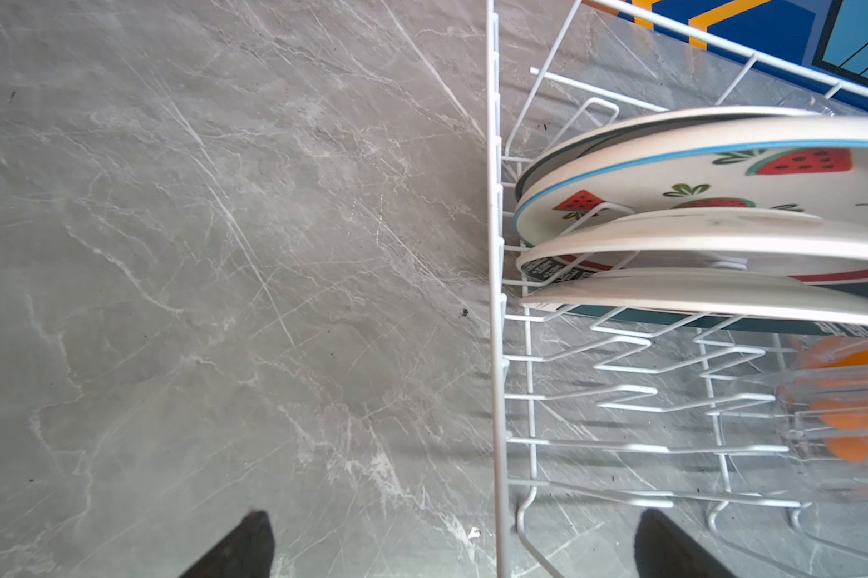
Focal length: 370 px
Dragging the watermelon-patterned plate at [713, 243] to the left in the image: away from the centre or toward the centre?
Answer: toward the centre
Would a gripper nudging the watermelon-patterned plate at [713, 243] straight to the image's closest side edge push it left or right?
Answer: right
